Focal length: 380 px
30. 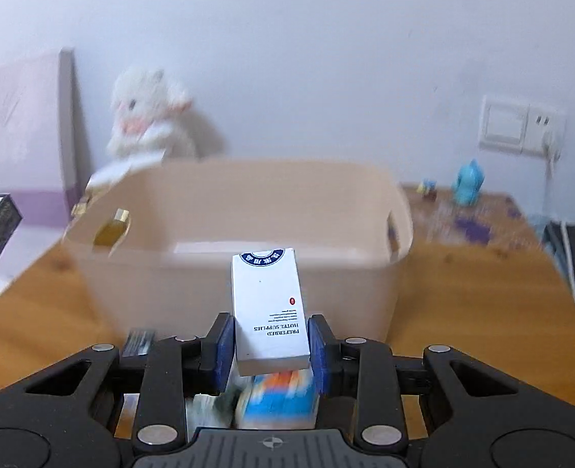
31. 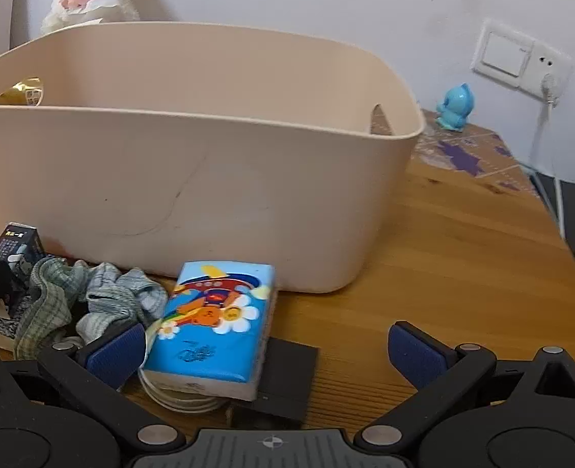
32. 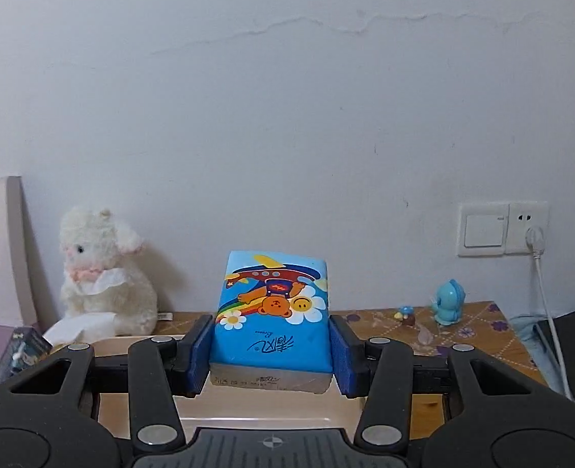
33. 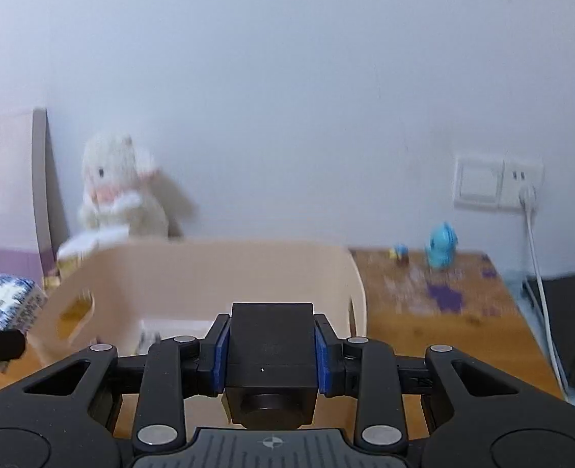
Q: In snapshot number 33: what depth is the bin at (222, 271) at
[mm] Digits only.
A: 444
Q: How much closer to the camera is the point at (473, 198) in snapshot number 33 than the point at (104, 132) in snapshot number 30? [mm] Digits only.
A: 120
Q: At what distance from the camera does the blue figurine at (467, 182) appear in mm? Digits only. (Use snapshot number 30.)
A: 580
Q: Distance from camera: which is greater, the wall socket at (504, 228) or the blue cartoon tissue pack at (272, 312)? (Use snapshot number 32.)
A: wall socket
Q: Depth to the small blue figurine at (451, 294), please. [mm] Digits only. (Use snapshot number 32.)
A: 541
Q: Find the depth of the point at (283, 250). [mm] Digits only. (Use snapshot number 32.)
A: 616
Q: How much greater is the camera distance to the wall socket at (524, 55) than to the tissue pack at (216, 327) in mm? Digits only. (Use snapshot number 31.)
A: 314
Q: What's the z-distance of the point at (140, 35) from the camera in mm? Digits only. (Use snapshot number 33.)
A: 581
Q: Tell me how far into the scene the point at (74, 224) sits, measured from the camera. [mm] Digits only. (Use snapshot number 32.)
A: 527
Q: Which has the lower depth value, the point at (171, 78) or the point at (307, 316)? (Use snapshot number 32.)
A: point at (307, 316)
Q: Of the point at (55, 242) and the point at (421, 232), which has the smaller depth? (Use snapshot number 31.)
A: point at (55, 242)
